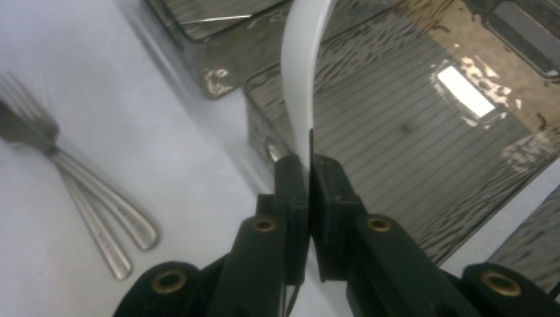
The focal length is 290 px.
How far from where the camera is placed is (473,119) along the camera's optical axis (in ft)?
0.903

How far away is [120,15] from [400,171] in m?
0.313

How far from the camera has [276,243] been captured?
63mm

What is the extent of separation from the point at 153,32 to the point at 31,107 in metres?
0.128

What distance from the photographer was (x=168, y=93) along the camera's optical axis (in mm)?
264

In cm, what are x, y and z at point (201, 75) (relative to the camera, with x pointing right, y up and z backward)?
(-6.2, 6.6, -22.9)

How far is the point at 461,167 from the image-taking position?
0.841 ft

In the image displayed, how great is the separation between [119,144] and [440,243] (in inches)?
9.93

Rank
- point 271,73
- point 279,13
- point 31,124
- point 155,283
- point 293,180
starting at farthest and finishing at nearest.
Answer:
1. point 31,124
2. point 279,13
3. point 271,73
4. point 293,180
5. point 155,283

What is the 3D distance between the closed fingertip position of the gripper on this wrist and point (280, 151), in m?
0.069

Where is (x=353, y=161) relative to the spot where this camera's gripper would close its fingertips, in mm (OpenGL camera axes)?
(55, 4, -138)

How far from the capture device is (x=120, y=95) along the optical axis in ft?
0.850

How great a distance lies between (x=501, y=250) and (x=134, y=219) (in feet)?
0.957

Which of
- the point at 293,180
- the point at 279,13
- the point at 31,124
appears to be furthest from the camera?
the point at 31,124

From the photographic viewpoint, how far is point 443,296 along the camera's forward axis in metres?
0.048

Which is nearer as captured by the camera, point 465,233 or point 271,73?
point 465,233

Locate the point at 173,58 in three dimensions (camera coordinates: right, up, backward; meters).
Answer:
(-0.102, 0.097, -0.277)

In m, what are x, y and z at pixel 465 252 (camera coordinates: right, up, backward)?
(0.151, -0.077, -0.231)

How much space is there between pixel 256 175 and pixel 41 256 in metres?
0.169

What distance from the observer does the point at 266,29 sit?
0.723 feet

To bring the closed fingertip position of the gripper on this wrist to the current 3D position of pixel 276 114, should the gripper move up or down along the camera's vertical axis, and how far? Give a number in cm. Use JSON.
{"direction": "up", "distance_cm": 4.5}

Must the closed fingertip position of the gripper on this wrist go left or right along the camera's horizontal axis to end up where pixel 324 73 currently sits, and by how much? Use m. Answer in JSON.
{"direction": "right", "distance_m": 0.029}

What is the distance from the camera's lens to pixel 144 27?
0.943 ft

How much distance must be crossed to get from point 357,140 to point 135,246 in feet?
0.659

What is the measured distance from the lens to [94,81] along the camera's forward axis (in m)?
0.262

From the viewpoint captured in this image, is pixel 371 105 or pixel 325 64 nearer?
pixel 325 64

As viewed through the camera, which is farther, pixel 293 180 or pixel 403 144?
pixel 403 144
